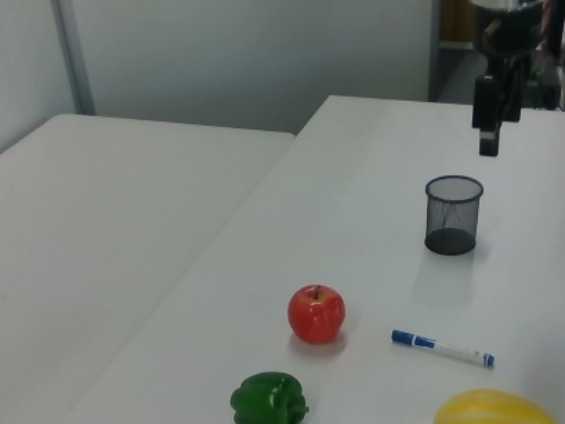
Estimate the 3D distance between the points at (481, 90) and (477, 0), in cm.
9.4
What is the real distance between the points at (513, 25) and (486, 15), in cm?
3.1
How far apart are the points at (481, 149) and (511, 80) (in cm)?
8.3
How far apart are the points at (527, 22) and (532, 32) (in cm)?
1.5
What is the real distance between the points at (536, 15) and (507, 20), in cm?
3.3
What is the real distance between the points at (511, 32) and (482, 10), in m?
0.045
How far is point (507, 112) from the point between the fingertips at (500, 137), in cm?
4.5
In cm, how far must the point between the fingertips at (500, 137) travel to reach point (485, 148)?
5.6
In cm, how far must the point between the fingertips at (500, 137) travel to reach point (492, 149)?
5.7
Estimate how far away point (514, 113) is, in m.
1.048
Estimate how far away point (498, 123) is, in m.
0.958
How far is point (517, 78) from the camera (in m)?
0.955
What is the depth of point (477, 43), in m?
0.943
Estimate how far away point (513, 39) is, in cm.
91.4
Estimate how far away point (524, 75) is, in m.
0.991
